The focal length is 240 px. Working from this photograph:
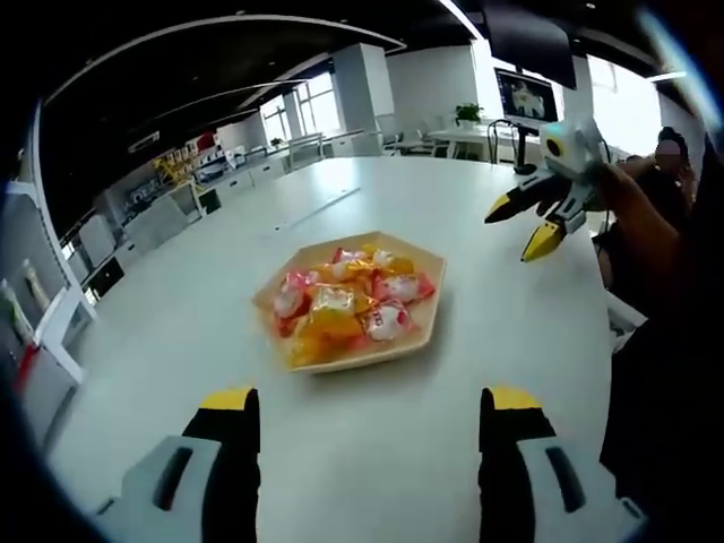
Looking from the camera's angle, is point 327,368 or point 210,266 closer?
point 327,368

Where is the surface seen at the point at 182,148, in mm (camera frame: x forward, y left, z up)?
(4286, 5058, 3450)

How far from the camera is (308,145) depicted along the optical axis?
234.7cm

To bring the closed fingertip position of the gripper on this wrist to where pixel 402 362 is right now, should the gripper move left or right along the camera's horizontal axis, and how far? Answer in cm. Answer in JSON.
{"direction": "right", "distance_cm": 3.1}

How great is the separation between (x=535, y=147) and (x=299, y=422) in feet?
8.33

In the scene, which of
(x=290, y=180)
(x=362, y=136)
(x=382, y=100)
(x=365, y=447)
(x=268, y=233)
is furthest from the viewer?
(x=382, y=100)

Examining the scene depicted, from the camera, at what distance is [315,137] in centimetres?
234.8

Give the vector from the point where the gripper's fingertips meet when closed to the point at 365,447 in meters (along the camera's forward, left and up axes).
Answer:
(0.017, 0.000, -0.074)

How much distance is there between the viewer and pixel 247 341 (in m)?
0.24

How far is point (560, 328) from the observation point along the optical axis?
0.18m

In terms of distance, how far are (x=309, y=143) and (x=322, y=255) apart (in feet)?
8.44

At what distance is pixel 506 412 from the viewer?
0.07 m

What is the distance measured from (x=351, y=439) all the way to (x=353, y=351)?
0.237ft

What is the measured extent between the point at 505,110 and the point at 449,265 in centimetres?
85.9

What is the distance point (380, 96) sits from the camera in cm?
334.3

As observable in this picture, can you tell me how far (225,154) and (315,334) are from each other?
283.03 inches

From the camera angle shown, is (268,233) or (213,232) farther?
(213,232)

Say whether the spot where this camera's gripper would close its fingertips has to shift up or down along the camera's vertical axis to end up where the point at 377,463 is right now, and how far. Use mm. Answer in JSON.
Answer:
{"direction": "down", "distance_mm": 82}

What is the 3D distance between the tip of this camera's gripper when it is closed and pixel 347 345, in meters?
0.07

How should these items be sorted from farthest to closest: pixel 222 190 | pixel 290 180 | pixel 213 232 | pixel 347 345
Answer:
pixel 222 190, pixel 290 180, pixel 213 232, pixel 347 345

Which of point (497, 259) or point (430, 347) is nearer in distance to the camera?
point (430, 347)

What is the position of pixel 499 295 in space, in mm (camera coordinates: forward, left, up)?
(238, -145, -22)

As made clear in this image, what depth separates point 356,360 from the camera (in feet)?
0.55

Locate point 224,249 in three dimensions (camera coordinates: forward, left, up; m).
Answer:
(0.468, 0.327, 0.060)

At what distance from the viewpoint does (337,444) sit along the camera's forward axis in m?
0.15

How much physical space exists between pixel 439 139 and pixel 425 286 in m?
2.62

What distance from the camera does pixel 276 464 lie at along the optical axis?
0.13 meters
